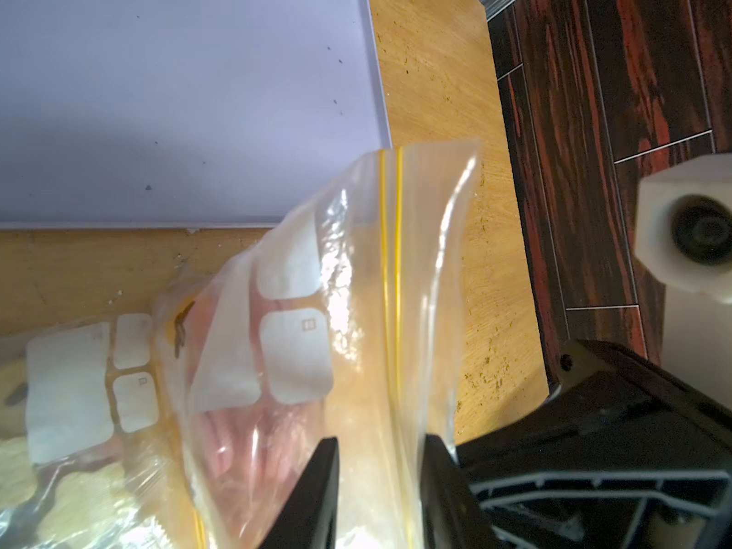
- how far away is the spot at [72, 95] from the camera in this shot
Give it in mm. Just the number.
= 175
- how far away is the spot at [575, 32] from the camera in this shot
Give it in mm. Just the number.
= 522
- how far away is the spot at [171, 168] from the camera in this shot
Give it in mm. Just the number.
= 203
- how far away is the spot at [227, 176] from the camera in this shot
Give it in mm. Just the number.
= 226
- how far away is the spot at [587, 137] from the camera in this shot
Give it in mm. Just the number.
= 527
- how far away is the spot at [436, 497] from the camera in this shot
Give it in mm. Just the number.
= 74
